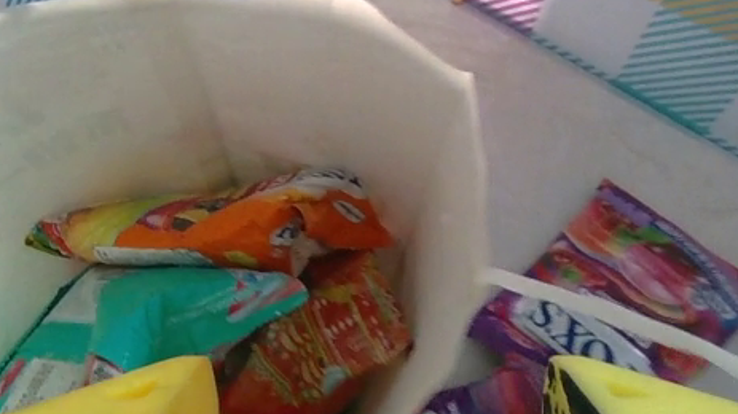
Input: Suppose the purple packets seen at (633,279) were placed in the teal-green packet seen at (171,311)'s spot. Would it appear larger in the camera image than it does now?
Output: yes
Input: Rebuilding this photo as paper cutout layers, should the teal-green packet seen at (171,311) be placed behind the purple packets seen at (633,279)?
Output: no
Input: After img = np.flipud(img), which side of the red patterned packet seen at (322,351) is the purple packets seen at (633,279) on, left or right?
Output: right
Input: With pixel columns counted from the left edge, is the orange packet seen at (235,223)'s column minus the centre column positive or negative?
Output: negative
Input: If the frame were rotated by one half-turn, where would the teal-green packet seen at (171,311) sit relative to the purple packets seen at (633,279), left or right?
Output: right
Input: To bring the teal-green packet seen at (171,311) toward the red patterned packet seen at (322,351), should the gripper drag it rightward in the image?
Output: yes
